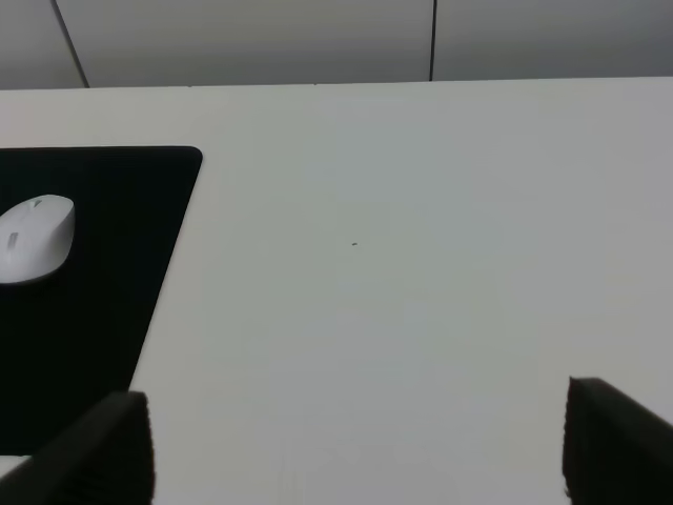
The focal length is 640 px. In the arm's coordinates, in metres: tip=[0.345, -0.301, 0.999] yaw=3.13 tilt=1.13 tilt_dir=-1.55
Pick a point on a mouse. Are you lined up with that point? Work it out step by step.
Mouse: at (34, 238)
Where the gripper would land, going straight down: below the image
Error right in the image ≈ -0.241 m
Error up in the image ≈ 0.289 m
Image right, in the arm's axes = (cos(yaw), sin(yaw)) = (cos(3.13), sin(3.13)) = (-1.000, 0.012)
Image up, in the arm's axes = (-sin(yaw), cos(yaw)) = (-0.012, -1.000)
Move = error right · image right + error up · image up = -0.241 · (-1.000, 0.012) + 0.289 · (-0.012, -1.000) = (0.238, -0.292) m
Goal = tip + move = (0.345, -0.301) + (0.238, -0.292) = (0.583, -0.593) m
Distance to move = √(0.238² + (-0.292)²) = 0.377 m
Lined up (within 0.02 m)? 0.377 ≥ 0.02, so no
